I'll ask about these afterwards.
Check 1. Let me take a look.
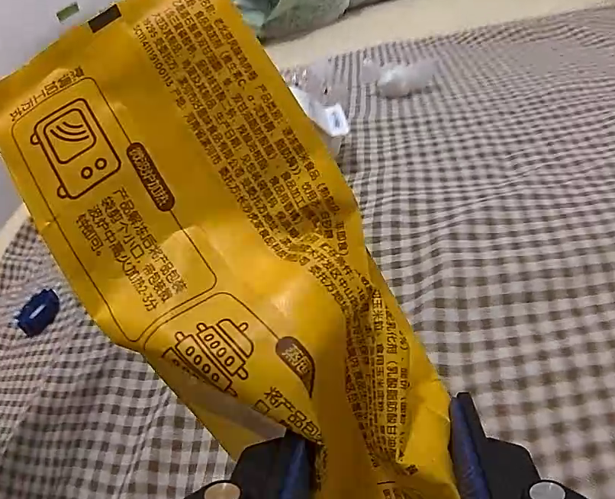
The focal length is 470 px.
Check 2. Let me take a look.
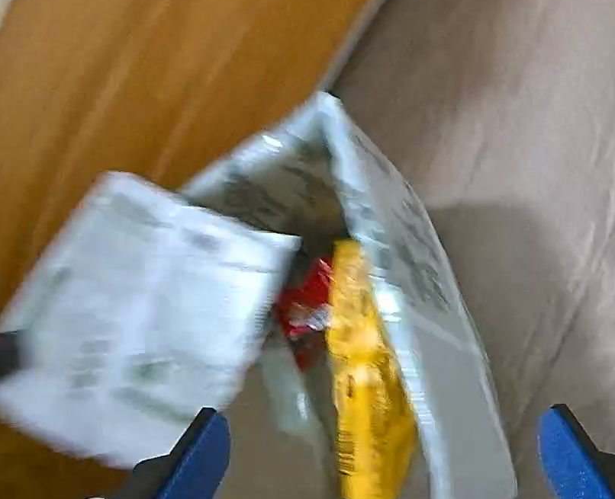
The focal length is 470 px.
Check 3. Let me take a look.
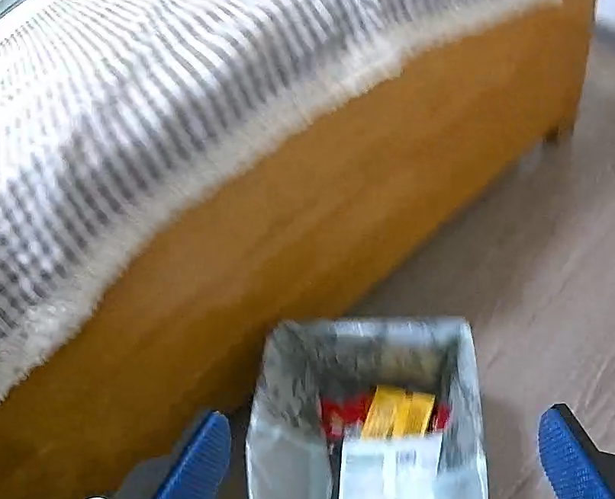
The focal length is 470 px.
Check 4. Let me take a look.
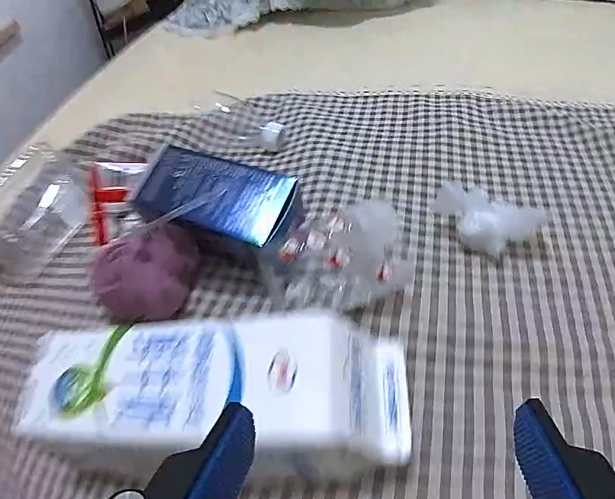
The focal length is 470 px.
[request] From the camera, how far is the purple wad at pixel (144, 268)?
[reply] approx. 33.0 cm
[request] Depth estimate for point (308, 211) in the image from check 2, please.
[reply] approx. 37.1 cm
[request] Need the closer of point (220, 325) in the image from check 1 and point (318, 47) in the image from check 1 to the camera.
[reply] point (220, 325) in the image from check 1
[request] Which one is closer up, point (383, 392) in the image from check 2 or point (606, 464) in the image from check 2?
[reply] point (606, 464) in the image from check 2
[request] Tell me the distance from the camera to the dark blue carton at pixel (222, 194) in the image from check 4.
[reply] approx. 34.8 cm
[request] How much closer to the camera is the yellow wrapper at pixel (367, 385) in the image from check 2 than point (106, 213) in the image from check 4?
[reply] 8.1 cm
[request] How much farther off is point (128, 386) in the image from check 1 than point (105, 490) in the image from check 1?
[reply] approx. 5.8 cm
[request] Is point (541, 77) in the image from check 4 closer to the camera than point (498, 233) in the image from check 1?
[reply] no
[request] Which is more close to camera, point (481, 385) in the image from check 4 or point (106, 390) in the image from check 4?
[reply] point (106, 390) in the image from check 4
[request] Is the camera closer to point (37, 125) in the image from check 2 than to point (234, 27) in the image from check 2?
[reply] yes
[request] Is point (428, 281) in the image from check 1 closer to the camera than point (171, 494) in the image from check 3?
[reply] no
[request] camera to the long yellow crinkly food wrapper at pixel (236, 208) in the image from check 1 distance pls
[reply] approx. 9.7 cm
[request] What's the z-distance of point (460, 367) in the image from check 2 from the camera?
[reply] approx. 23.9 cm
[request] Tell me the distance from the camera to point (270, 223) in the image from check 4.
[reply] approx. 33.5 cm
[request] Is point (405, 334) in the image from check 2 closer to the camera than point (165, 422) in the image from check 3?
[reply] yes
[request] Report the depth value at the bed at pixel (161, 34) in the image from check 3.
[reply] approx. 37.9 cm
